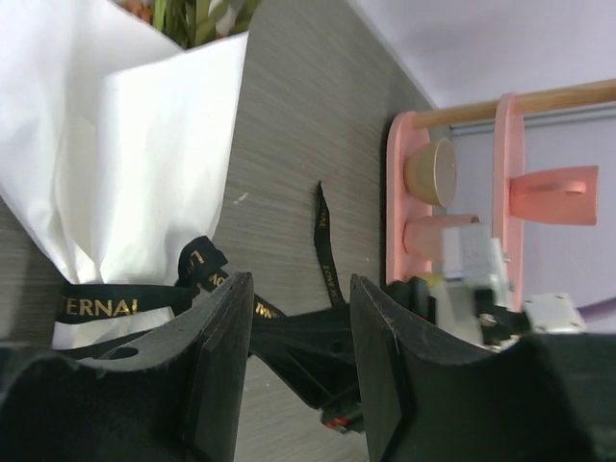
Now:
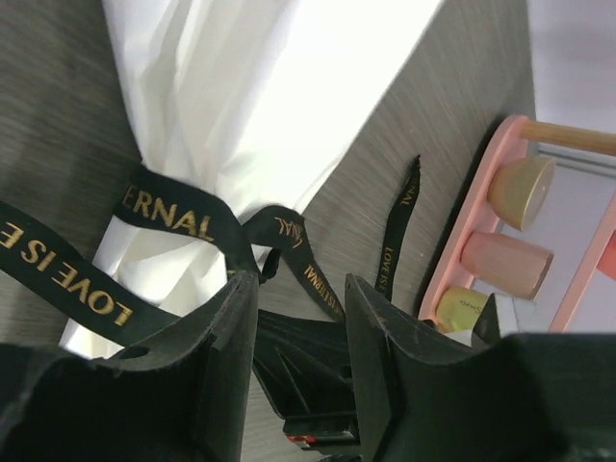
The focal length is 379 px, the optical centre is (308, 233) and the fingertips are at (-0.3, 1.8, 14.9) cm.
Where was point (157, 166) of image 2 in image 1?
[76, 279]
